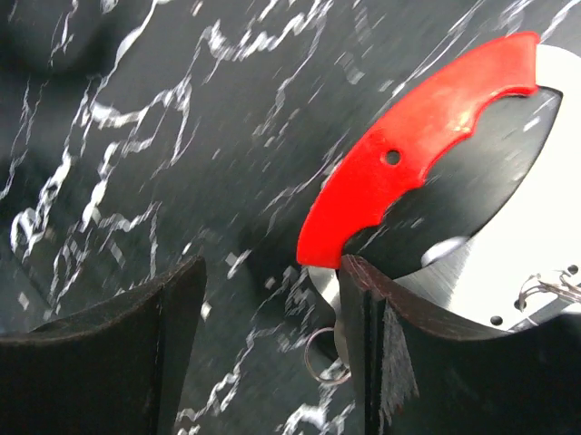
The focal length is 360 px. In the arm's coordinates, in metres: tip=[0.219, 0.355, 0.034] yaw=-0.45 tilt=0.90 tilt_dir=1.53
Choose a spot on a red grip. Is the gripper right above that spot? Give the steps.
Red grip: pixel (437, 115)
Where the gripper would land: (288, 254)
Offset right in the picture ≈ 0.063 m
Offset up in the picture ≈ 0.056 m
Picture right, in the arm's axes = (cos(yaw), sin(yaw)) = (cos(-0.45), sin(-0.45)) = (0.900, -0.435)
Picture up, in the arm's axes = (-sin(yaw), cos(yaw)) = (0.435, 0.900)
Move = offset right × picture right + offset up × picture up = 0.063 × (0.900, -0.435) + 0.056 × (0.435, 0.900) = (0.081, 0.023) m
New position = tip + move = (0.219, 0.355) + (0.081, 0.023) = (0.300, 0.378) m
Length of the move = √(0.081² + 0.023²) = 0.084 m
Lined up (within 0.02 m)? 0.084 ≥ 0.02, so no
